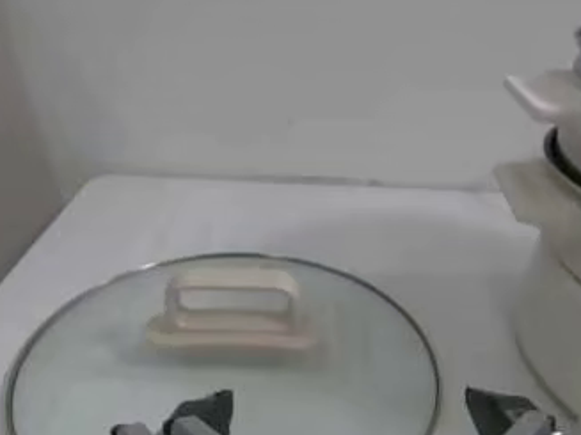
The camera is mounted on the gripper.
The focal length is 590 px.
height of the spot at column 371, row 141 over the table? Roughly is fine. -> Measured up from the table, the spot at column 371, row 141 is at 52 millimeters.
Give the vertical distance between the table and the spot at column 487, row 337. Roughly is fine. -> The spot at column 487, row 337 is 0 millimeters above the table.
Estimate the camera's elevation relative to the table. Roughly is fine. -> The lens's height over the table is 267 millimeters.
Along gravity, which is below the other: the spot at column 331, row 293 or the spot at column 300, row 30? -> Of the spot at column 331, row 293 and the spot at column 300, row 30, the spot at column 331, row 293 is lower.
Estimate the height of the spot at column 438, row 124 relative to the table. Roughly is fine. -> Relative to the table, the height of the spot at column 438, row 124 is 77 millimeters.
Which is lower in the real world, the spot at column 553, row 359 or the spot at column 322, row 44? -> Of the spot at column 553, row 359 and the spot at column 322, row 44, the spot at column 553, row 359 is lower.
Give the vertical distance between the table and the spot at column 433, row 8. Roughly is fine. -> Measured up from the table, the spot at column 433, row 8 is at 198 millimeters.
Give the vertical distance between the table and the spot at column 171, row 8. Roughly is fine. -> The spot at column 171, row 8 is 183 millimeters above the table.
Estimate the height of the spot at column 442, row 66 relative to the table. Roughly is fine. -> Relative to the table, the height of the spot at column 442, row 66 is 140 millimeters.
